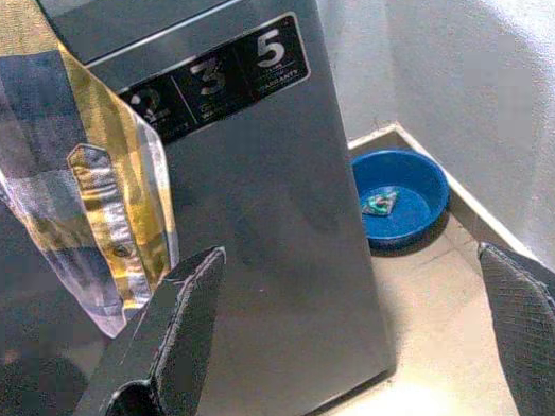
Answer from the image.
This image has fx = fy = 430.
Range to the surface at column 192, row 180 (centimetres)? approximately 32.5 cm
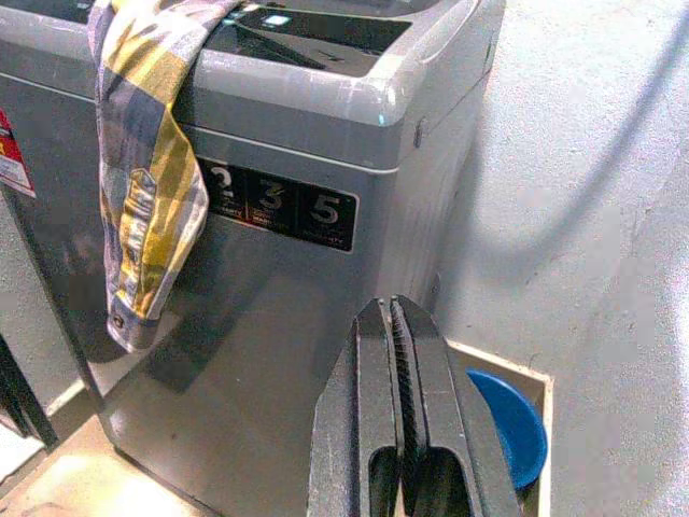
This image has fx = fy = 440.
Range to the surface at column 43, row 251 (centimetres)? approximately 47.1 cm
